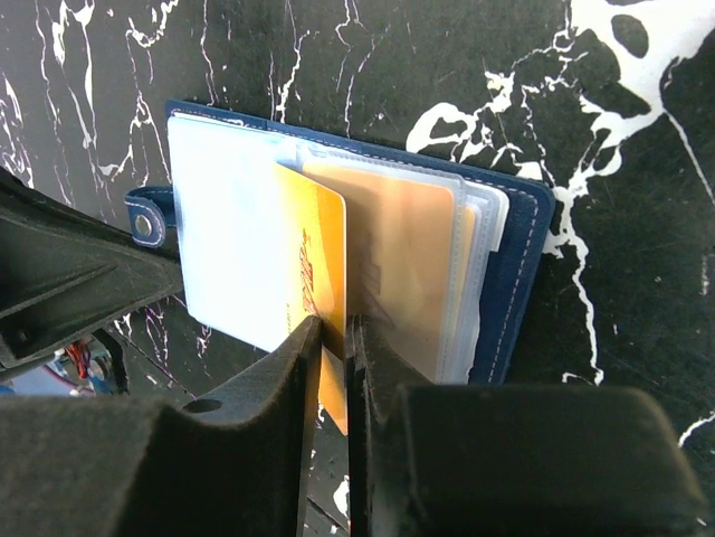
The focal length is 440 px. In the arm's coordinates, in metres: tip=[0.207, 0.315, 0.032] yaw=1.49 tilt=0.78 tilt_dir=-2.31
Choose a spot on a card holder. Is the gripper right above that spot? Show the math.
Card holder: at (512, 265)
Going straight down, the gripper lands at: (334, 322)
Gap right in the picture: about 0.051 m
Gap up in the picture: about 0.029 m
Picture right, in the arm's axes = (cos(yaw), sin(yaw)) = (cos(1.49), sin(1.49)) = (0.081, 0.997)
Picture up, in the arm's axes = (-sin(yaw), cos(yaw)) = (-0.997, 0.081)
Move = gap right * picture right + gap up * picture up = 0.051 * (0.081, 0.997) + 0.029 * (-0.997, 0.081) = (-0.025, 0.053) m
New position = tip + move = (0.207, 0.315) + (-0.025, 0.053) = (0.182, 0.368) m
Distance to move = sqrt((-0.025)^2 + 0.053^2) = 0.059 m
Lined up (within 0.02 m)? 0.059 >= 0.02, so no
